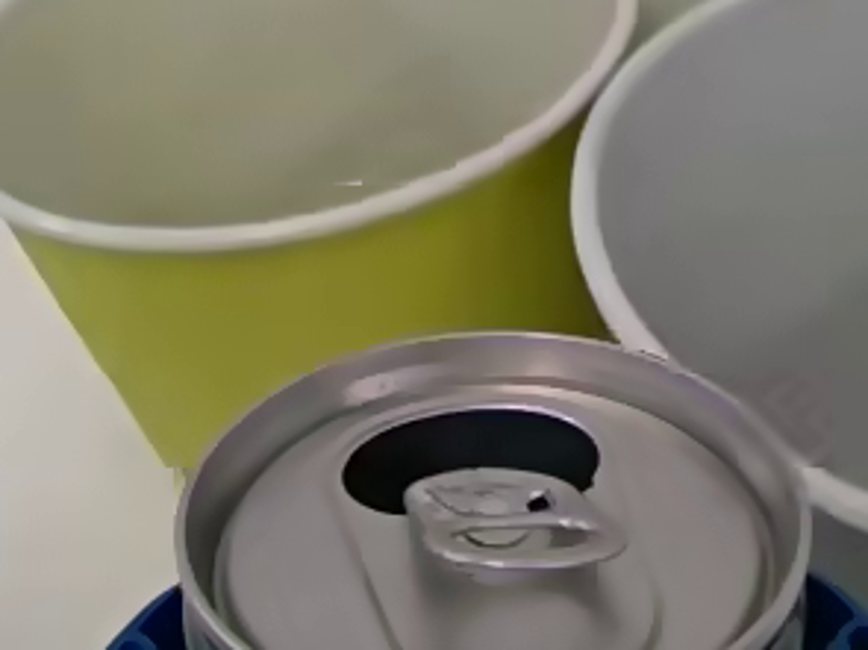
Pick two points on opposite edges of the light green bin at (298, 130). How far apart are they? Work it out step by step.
True size ≈ 17.0 cm
Edge pixels: (20, 244), (631, 37)
Size in the image = √((631 − 20)² + (244 − 37)²) = 645 px
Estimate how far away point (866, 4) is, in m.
0.332
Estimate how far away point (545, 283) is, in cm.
32.9
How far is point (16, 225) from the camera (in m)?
0.296
